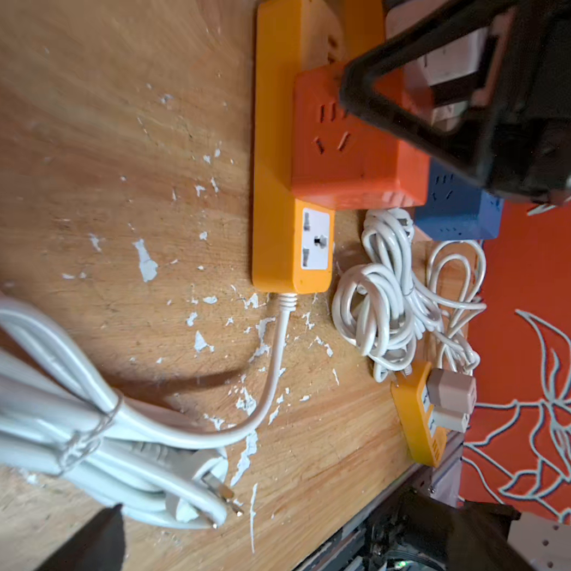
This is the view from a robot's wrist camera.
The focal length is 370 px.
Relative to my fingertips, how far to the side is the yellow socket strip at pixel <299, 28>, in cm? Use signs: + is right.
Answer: 0.9
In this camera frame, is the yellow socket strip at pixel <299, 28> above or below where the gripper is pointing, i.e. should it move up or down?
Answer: up
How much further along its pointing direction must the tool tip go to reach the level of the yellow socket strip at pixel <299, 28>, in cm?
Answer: 17.2
